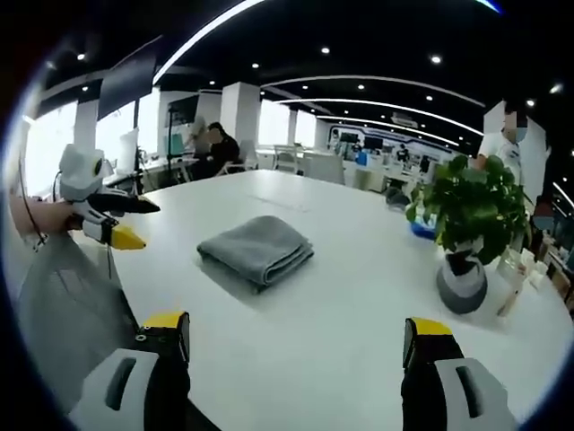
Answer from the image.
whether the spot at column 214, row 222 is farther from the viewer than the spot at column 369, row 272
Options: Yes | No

Yes

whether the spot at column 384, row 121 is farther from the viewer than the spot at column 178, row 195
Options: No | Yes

Yes

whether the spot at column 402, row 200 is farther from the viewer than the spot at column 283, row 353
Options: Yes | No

Yes

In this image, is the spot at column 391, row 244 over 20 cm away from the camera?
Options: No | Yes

Yes

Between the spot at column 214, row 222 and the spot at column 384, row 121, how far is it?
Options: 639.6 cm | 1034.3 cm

639.6 cm

